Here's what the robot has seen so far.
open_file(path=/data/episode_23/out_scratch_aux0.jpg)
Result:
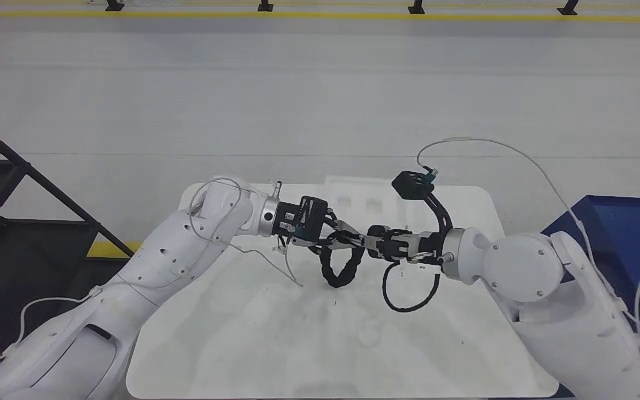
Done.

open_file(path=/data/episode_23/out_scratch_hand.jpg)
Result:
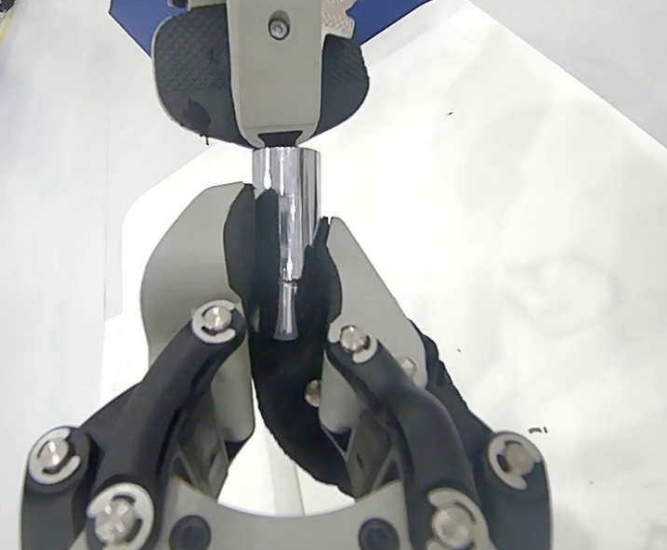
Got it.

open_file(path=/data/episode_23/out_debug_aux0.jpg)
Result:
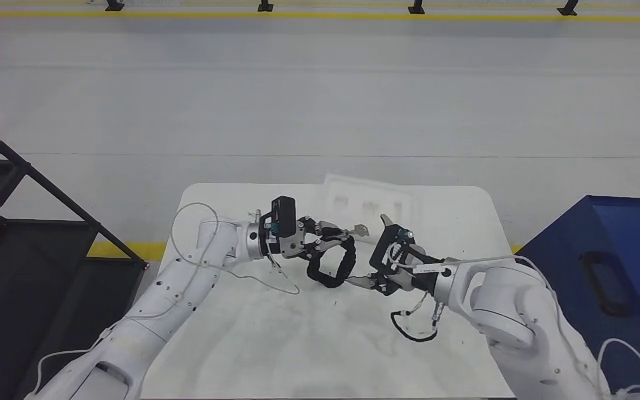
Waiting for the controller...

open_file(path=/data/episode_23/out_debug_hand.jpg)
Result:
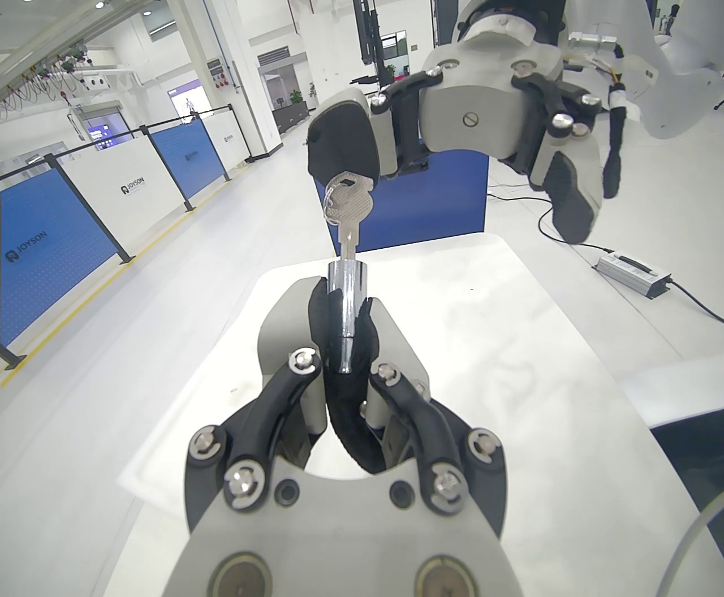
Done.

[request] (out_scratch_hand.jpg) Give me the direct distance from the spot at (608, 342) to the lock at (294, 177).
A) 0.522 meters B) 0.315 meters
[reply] B) 0.315 meters
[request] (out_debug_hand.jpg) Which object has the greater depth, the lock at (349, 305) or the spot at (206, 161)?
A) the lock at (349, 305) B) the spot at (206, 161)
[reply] B) the spot at (206, 161)
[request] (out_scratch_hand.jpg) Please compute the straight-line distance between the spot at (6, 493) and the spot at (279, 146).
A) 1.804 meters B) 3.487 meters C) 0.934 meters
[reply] A) 1.804 meters
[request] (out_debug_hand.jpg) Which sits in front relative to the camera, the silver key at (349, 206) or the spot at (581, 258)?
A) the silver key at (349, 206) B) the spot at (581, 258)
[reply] A) the silver key at (349, 206)
